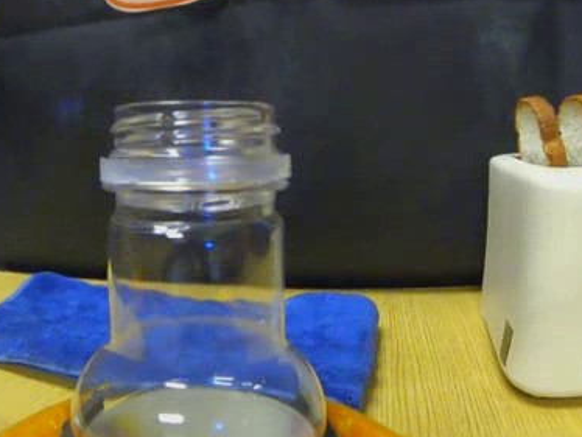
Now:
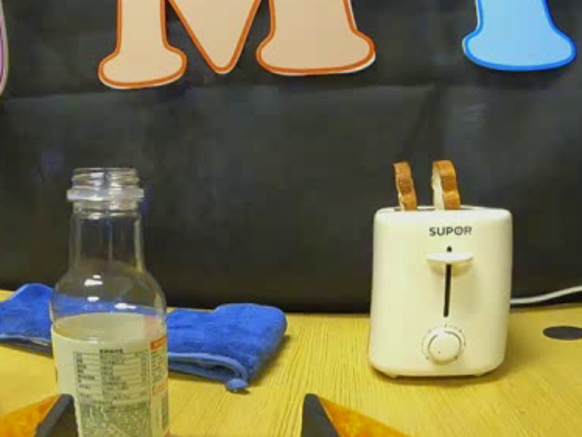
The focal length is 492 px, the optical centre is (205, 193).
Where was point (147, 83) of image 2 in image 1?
[169, 2]
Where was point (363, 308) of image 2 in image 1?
[464, 286]
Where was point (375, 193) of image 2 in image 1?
[481, 133]
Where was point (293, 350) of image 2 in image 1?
[391, 356]
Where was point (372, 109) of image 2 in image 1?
[469, 28]
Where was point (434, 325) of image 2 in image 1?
out of view
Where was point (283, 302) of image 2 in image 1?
[366, 280]
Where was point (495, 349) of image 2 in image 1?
out of view
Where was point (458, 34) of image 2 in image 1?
out of view
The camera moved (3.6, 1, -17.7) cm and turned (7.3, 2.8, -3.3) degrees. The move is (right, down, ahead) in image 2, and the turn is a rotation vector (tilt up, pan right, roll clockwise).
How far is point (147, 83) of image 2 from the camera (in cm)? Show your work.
Same point in image 1: (169, 2)
Lens distortion: too large to triangulate
Depth ≈ 73.9 cm
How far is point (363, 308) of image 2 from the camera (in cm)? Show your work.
Same point in image 1: (464, 286)
Lens distortion: too large to triangulate
Depth ≈ 69.0 cm
